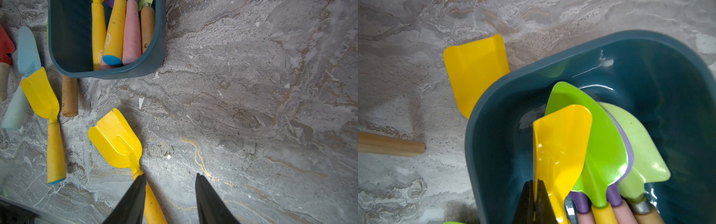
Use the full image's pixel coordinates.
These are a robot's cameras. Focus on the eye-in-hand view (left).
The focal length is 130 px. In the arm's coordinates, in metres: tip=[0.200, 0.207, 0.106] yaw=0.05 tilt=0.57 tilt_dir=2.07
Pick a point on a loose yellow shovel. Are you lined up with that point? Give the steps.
Loose yellow shovel: at (115, 143)
Spot straight below the gripper: (189, 149)
Error right in the picture ~ -0.124 m
Error up in the picture ~ 0.003 m
Picture right, in the arm's axes = (cos(yaw), sin(yaw)) = (cos(0.05), sin(0.05)) = (0.999, 0.050)
Picture up, in the arm's axes = (-sin(yaw), cos(yaw)) = (-0.050, 0.999)
Move = error right * picture right + error up * picture up = -0.124 * (0.999, 0.050) + 0.003 * (-0.050, 0.999) = (-0.124, -0.003) m
New position = tip + move = (0.200, 0.207) + (-0.124, -0.003) = (0.076, 0.204) m
Distance to move = sqrt((-0.124)**2 + (-0.003)**2) = 0.124 m
Lined up (within 0.02 m)? 0.124 >= 0.02, so no
